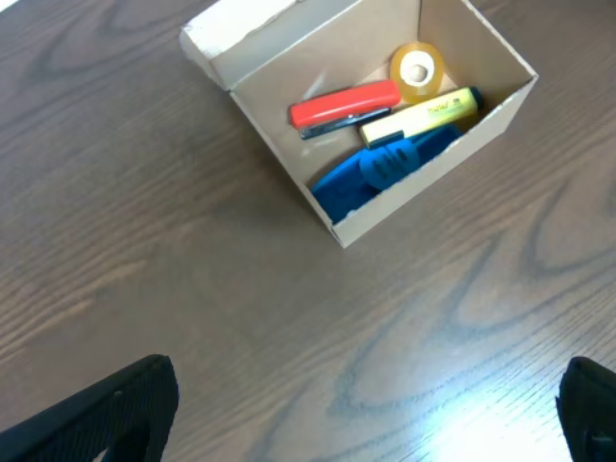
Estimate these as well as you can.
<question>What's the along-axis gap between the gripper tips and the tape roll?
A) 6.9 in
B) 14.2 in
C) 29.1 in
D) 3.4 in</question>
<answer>B)</answer>
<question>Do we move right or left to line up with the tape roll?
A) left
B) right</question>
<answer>B)</answer>
